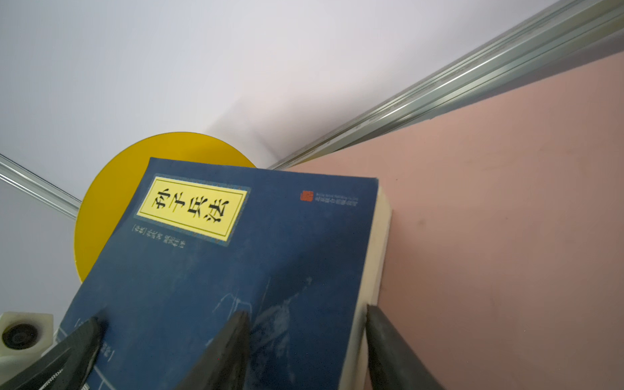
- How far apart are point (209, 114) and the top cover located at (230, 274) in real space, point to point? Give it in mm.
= 256
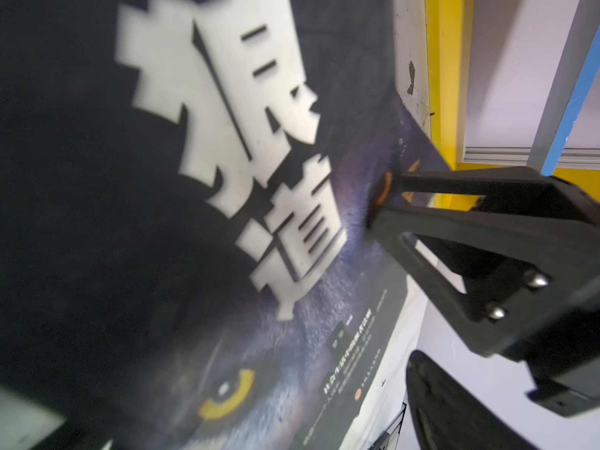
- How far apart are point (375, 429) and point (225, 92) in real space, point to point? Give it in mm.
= 559
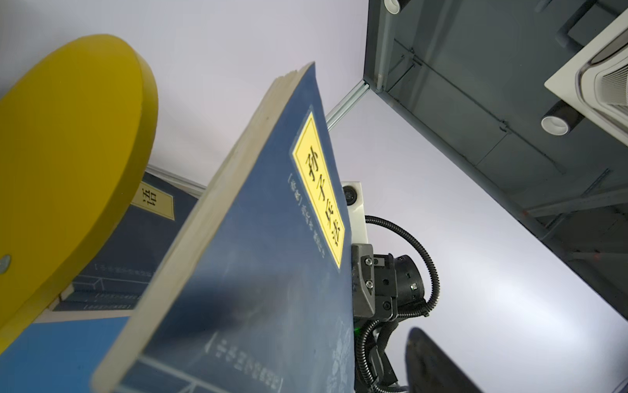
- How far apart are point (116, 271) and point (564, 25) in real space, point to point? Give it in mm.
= 2317
